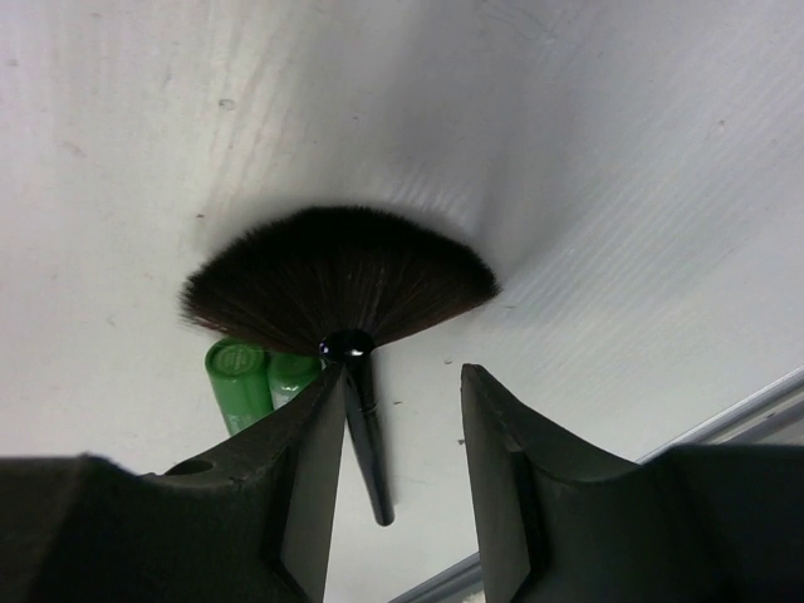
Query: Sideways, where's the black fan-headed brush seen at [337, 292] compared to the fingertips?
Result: left by 1.7 centimetres
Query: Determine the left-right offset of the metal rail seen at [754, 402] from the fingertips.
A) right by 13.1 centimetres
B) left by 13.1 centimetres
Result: A) right by 13.1 centimetres
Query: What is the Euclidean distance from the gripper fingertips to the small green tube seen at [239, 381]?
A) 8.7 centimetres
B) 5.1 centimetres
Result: B) 5.1 centimetres
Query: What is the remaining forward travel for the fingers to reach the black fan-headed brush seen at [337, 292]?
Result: 1.0 centimetres
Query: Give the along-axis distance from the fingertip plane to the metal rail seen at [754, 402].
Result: 1.1 centimetres
